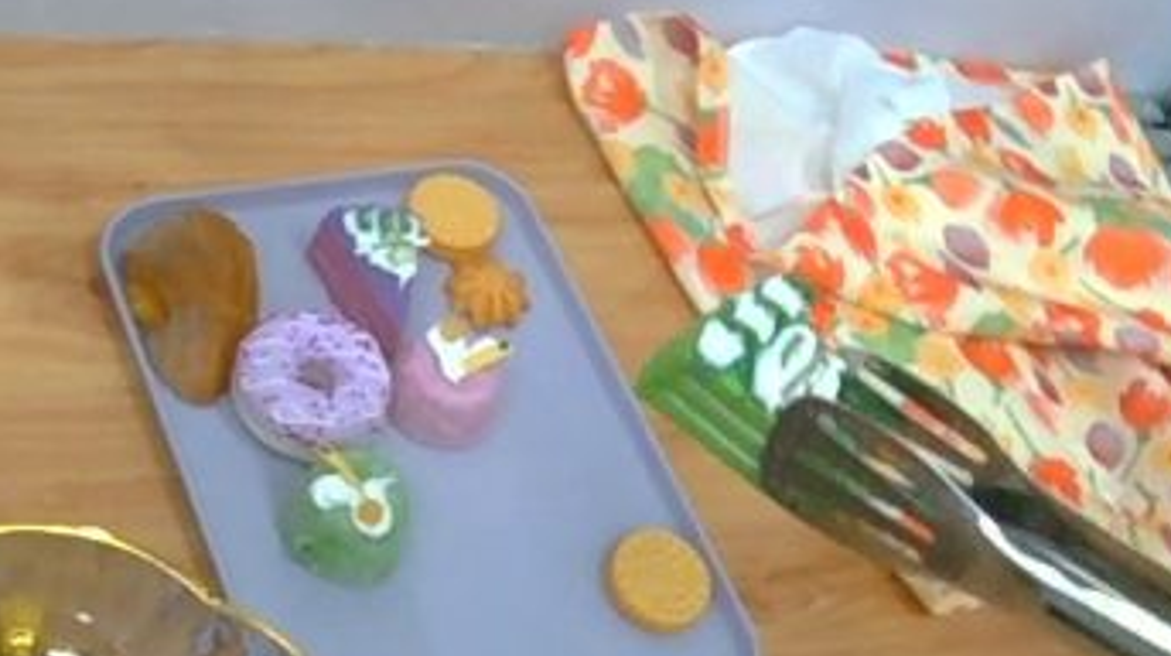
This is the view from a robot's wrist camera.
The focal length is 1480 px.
Shifting the donut at (305, 370) onto where the orange pastry at (186, 264) is means going, along the camera's axes, 2.2 inches left, 2.0 inches up and 0.8 inches forward.
the on-screen vertical direction for getting the green pastry at (346, 521) to the orange pastry at (186, 264) is up
To bring the green pastry at (346, 521) to the horizontal middle of the image, push it to the right.
